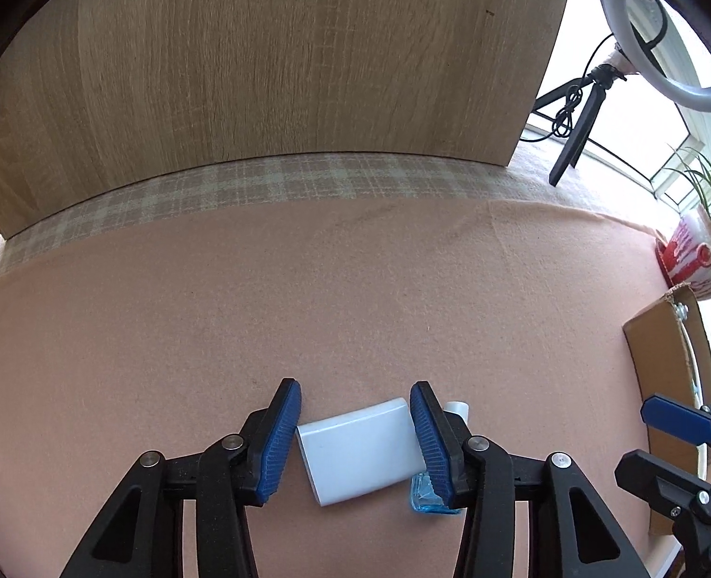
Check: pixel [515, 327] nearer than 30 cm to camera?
yes
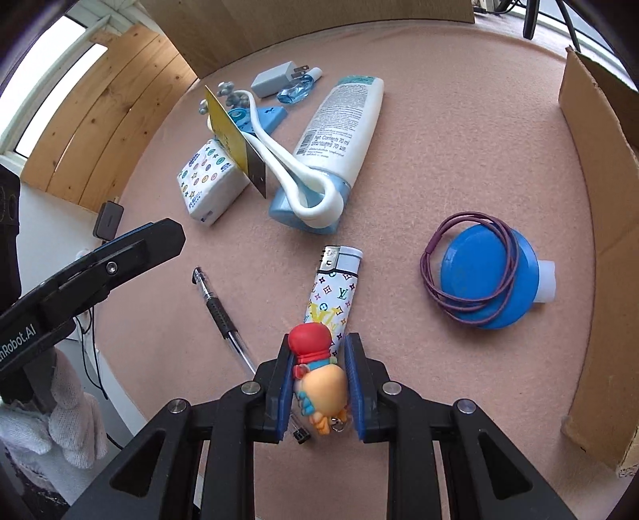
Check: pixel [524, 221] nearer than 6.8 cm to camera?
no
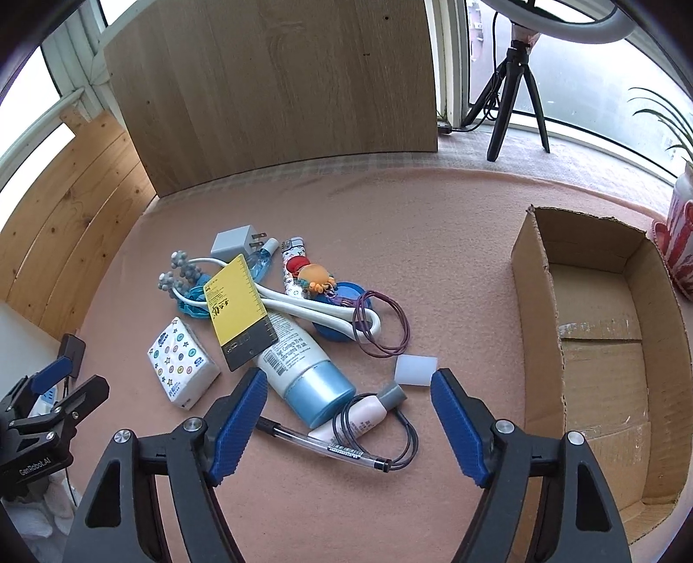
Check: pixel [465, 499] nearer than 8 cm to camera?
no
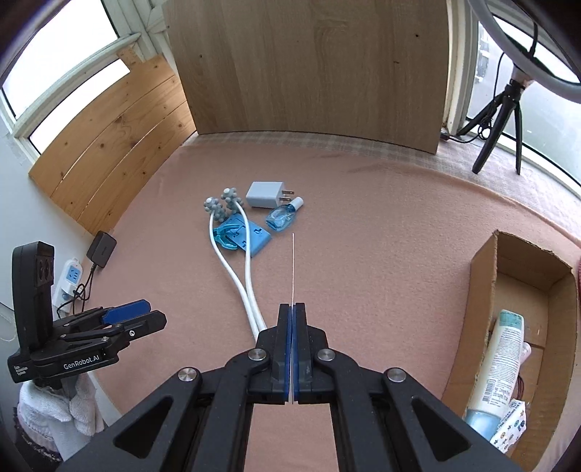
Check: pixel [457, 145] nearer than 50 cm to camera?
yes
